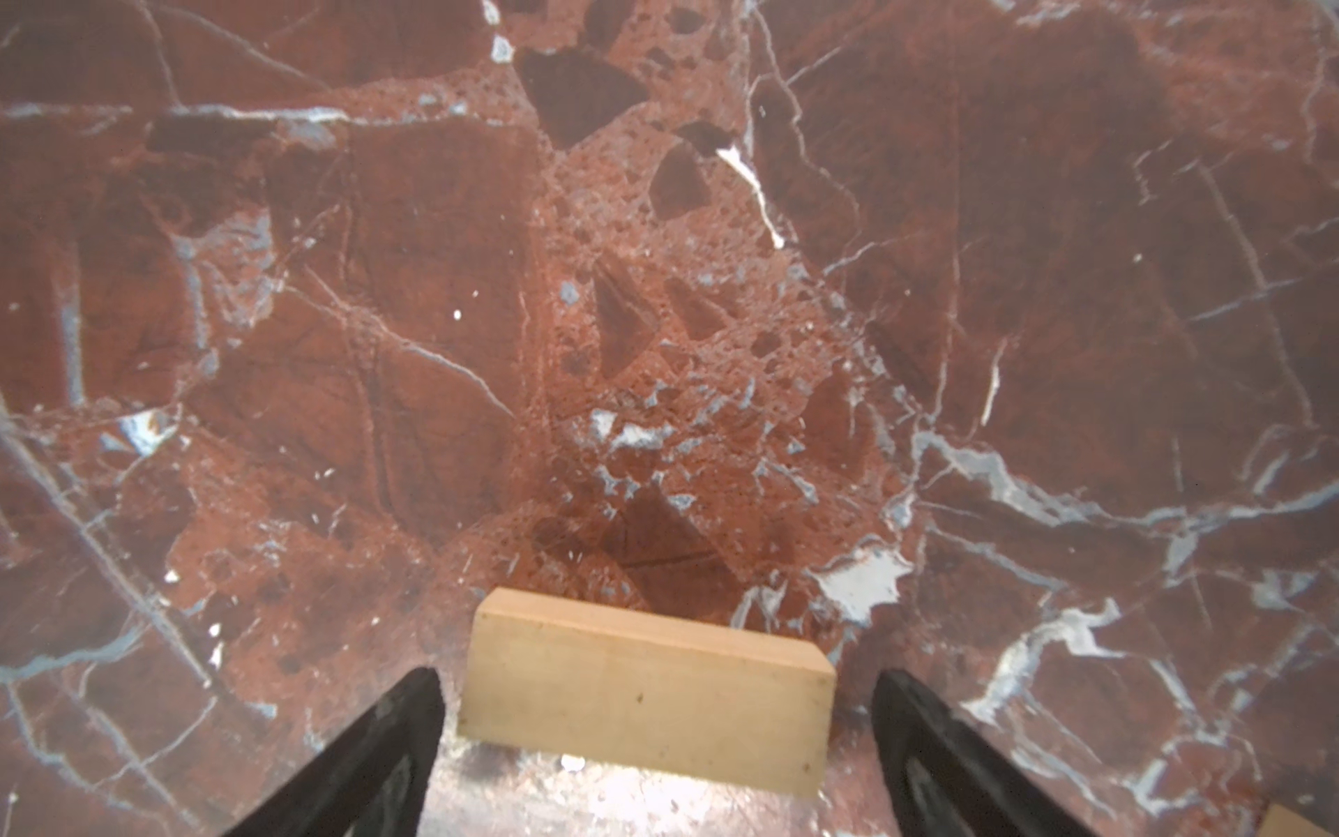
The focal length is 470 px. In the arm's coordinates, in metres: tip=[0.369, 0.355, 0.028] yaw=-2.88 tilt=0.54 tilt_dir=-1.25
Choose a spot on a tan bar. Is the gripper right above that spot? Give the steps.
Tan bar: at (646, 696)
Going straight down, the gripper lands at: (647, 688)
Offset right in the picture ≈ -0.001 m
Offset up in the picture ≈ -0.002 m
Picture right, in the arm's axes = (cos(yaw), sin(yaw)) = (cos(-2.88), sin(-2.88)) = (-0.966, -0.259)
Picture up, in the arm's axes = (-sin(yaw), cos(yaw)) = (0.259, -0.966)
Move = offset right × picture right + offset up × picture up = -0.001 × (-0.966, -0.259) + (-0.002) × (0.259, -0.966) = (0.000, 0.002) m
Target = tip + move = (0.369, 0.355) + (0.000, 0.002) = (0.369, 0.357) m
Distance to move = √(0.000² + 0.002²) = 0.002 m
Lined up (within 0.02 m)? 0.002 < 0.02, so yes
